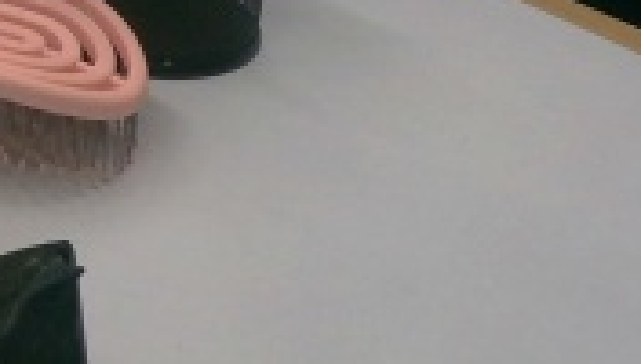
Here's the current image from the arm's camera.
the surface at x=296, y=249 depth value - 22.9 cm
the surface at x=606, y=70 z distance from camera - 37.6 cm
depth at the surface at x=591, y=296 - 23.5 cm
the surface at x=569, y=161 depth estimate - 29.9 cm
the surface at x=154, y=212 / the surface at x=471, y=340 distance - 9.7 cm
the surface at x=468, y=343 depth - 21.0 cm
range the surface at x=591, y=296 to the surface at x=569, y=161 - 7.7 cm
